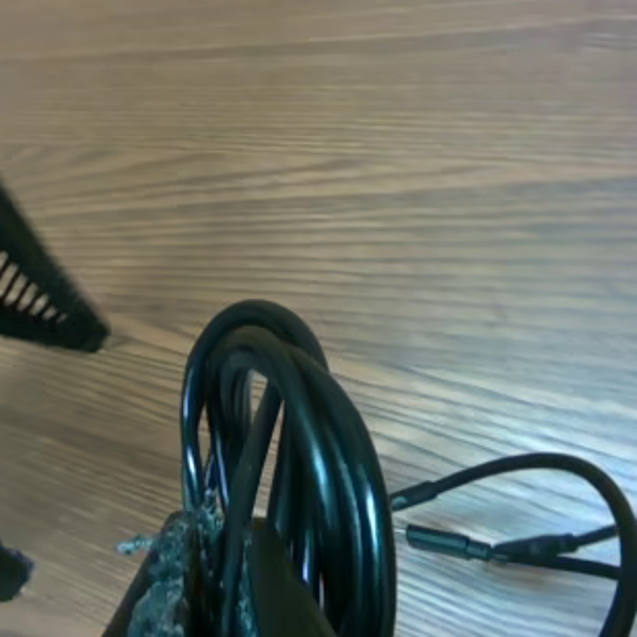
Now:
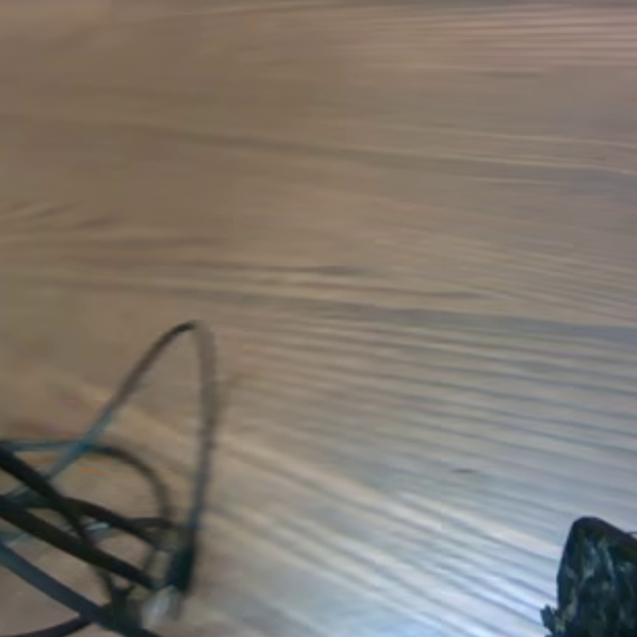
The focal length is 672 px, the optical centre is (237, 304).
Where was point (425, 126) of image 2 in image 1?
[412, 5]
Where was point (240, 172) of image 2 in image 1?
[227, 81]
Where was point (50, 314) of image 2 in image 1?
[58, 250]
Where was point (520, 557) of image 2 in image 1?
[547, 415]
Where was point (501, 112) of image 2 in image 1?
out of view
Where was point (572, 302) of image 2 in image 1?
[579, 159]
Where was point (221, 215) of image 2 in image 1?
[214, 127]
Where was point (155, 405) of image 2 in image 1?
[171, 321]
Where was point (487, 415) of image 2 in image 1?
[502, 283]
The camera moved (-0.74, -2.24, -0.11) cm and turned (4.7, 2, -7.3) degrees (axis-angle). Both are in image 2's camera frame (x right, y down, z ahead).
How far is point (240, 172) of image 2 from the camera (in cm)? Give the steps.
In image 1: (227, 81)
Lens distortion: small
Corrected for the turn = (227, 81) rotated by (-4.7, -2, 7.3) degrees = (228, 140)
Disparity in y = 140 - 172 = -32 px
Pixels from centre = 140 - 304 = -164 px
Depth = (focal length * move down - pixels from centre * move ahead) / disparity = (672 * (-2.24) - (-164) * (-0.11)) / (-32) = (-1505.28 - 18.04) / (-32) = -1523.32 / (-32) = 47.6 cm
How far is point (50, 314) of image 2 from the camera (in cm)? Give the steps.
In image 1: (58, 250)
Lens distortion: small
Corrected for the turn = (58, 250) rotated by (-4.7, -2, 7.3) degrees = (38, 281)
Disparity in y = 281 - 314 = -33 px
Pixels from centre = 281 - 304 = -23 px
Depth = (focal length * move down - pixels from centre * move ahead) / disparity = (672 * (-2.24) - (-23) * (-0.11)) / (-33) = (-1505.28 - 2.53) / (-33) = -1507.81 / (-33) = 45.7 cm
